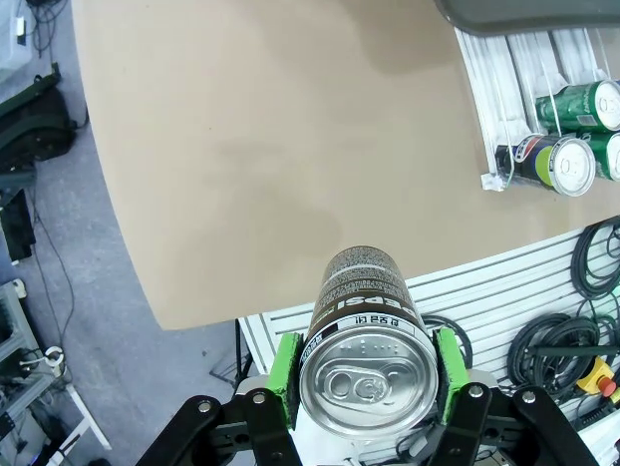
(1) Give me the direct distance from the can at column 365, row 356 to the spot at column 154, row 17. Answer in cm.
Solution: 48.5
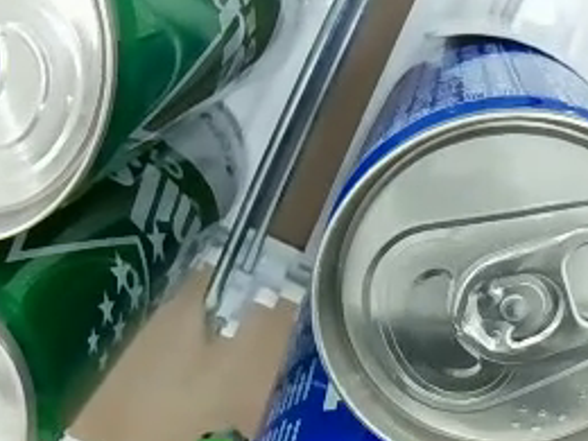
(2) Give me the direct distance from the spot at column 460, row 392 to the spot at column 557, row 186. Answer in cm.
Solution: 3.0
